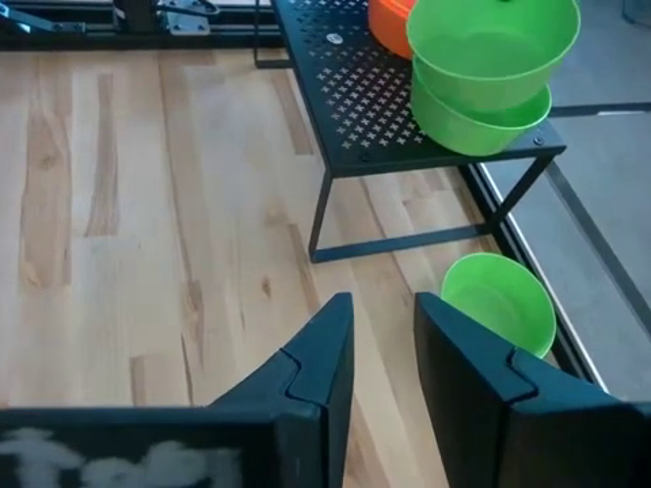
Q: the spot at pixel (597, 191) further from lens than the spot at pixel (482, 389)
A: Yes
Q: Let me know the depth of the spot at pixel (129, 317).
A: That's 40.7 centimetres.
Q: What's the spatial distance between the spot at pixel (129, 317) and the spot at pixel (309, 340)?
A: 37.5 centimetres
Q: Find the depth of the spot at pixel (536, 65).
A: About 33.4 centimetres.
